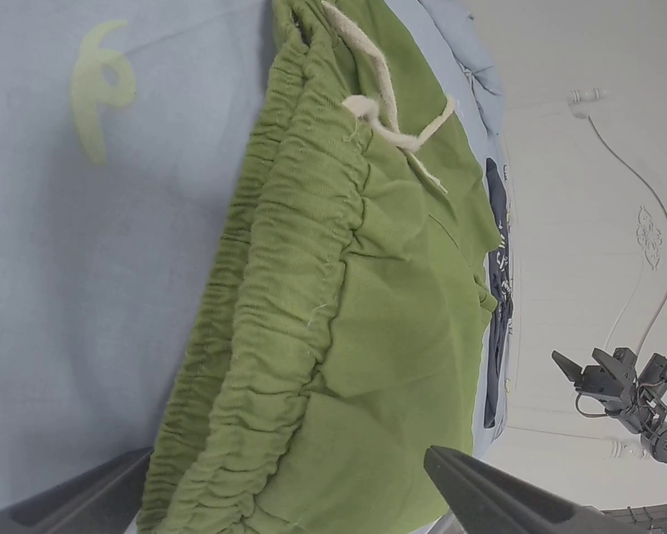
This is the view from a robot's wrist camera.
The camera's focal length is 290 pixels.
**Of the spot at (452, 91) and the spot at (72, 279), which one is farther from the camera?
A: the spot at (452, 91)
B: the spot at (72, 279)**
A: the spot at (452, 91)

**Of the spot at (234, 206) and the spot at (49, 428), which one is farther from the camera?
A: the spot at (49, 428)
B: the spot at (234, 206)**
B: the spot at (234, 206)

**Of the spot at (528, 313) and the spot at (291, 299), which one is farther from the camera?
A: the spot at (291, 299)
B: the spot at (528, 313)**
B: the spot at (528, 313)

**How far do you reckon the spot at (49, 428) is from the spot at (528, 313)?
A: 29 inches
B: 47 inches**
B: 47 inches

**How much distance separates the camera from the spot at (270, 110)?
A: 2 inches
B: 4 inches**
B: 4 inches

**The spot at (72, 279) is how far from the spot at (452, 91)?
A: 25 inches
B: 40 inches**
A: 25 inches

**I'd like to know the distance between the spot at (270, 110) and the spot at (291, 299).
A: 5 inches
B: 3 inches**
B: 3 inches

